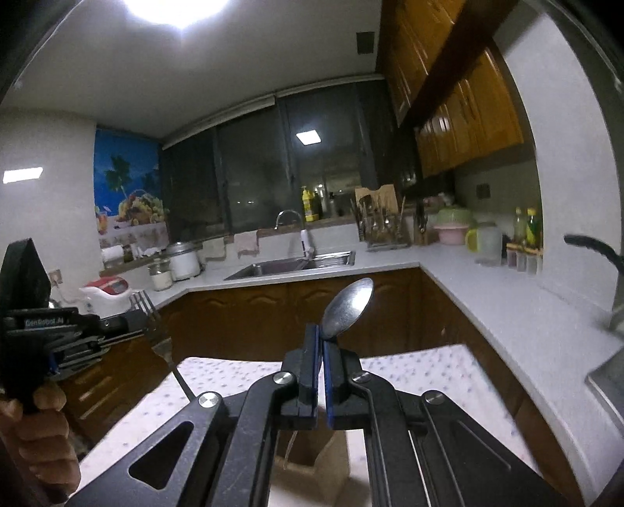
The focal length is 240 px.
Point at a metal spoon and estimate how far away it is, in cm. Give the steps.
Pixel: (345, 309)
Endpoints: (321, 337), (371, 279)
Size in pixels = sqrt((371 - 321)^2 + (337 - 279)^2) = 77 px
Physical size ≈ 3.7 cm
Depth = focal length * physical size / size in pixels = 240 * 3.7 / 77 = 11.5 cm
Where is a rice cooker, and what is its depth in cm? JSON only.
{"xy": [116, 300], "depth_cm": 90.2}
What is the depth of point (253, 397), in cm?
6.9
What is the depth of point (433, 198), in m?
1.585
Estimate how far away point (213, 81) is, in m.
1.303
